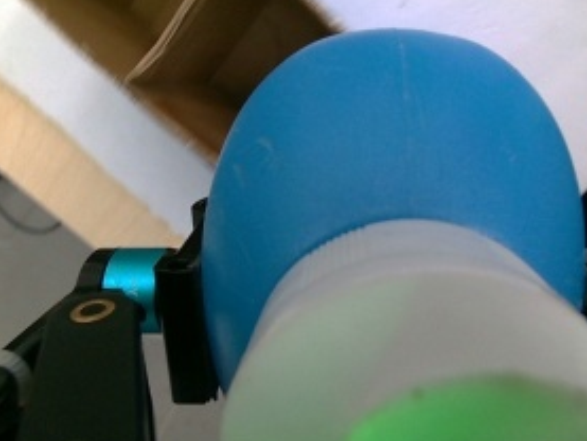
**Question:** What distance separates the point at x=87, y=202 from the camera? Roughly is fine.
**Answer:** 46 cm

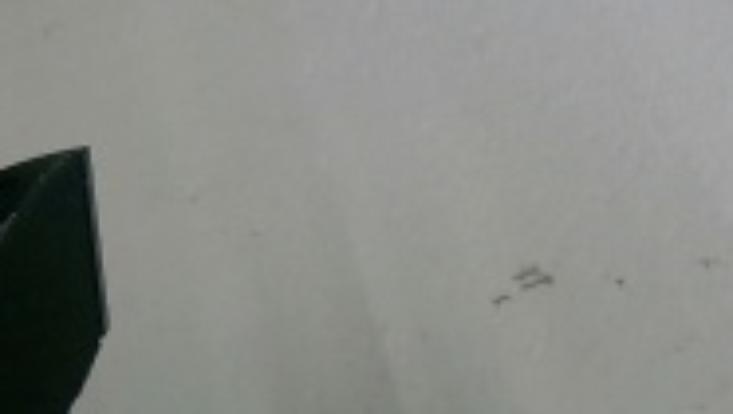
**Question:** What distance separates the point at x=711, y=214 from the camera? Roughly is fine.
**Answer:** 22 cm

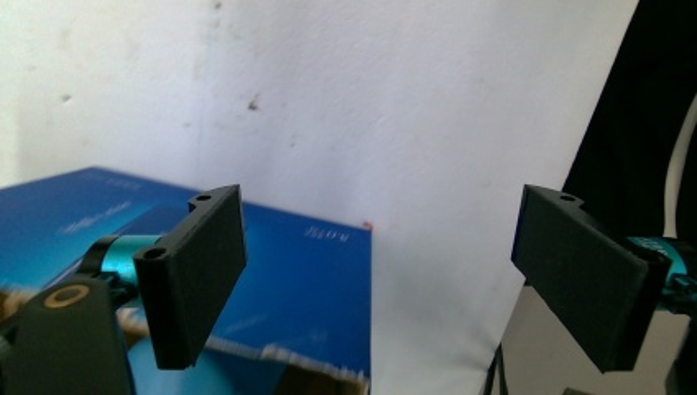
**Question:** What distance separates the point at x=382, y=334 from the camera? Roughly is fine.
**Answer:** 34 cm

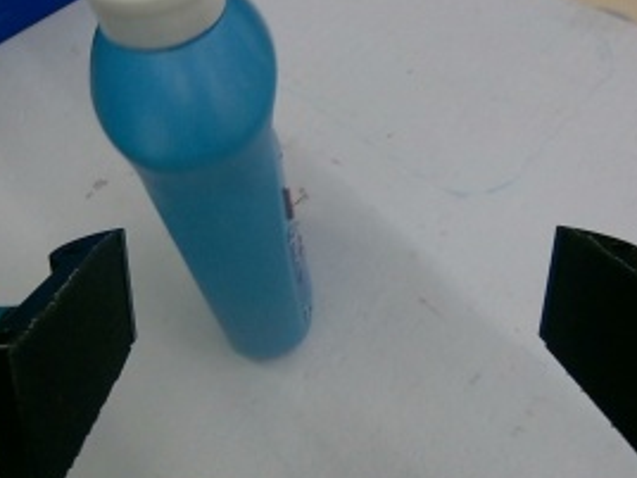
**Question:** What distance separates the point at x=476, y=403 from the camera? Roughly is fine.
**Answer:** 24 cm

